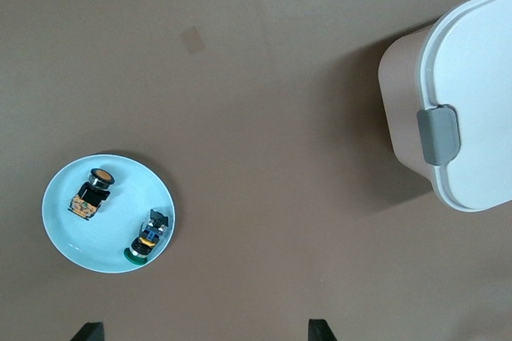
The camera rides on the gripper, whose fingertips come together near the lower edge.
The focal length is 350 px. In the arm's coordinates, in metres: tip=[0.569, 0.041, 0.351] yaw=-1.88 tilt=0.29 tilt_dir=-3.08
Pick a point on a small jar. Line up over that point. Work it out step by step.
Small jar: at (90, 199)
Where the gripper would land: (195, 154)
Error right in the picture ~ -0.148 m
Error up in the picture ~ -0.047 m
Picture right, in the arm's axes = (cos(yaw), sin(yaw)) = (cos(-1.88), sin(-1.88)) = (-0.304, -0.953)
Picture up, in the arm's axes = (-sin(yaw), cos(yaw)) = (0.953, -0.304)
Move = error right * picture right + error up * picture up = -0.148 * (-0.304, -0.953) + (-0.047) * (0.953, -0.304) = (0.000, 0.155) m
Target = tip + move = (0.569, 0.041) + (0.000, 0.155) = (0.569, 0.196) m
Length of the move = sqrt(0.000**2 + 0.155**2) = 0.155 m
Lined up before moving (within 0.02 m)? 0.155 >= 0.02, so no
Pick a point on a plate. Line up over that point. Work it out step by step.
Plate: at (63, 231)
Where the gripper would land: (195, 154)
Error right in the picture ~ -0.202 m
Error up in the picture ~ -0.106 m
Picture right, in the arm's axes = (cos(yaw), sin(yaw)) = (cos(-1.88), sin(-1.88)) = (-0.304, -0.953)
Picture up, in the arm's axes = (-sin(yaw), cos(yaw)) = (0.953, -0.304)
Move = error right * picture right + error up * picture up = -0.202 * (-0.304, -0.953) + (-0.106) * (0.953, -0.304) = (-0.040, 0.225) m
Target = tip + move = (0.569, 0.041) + (-0.040, 0.225) = (0.529, 0.266) m
Length of the move = sqrt((-0.040)**2 + 0.225**2) = 0.229 m
Lined up before moving (within 0.02 m)? 0.229 >= 0.02, so no
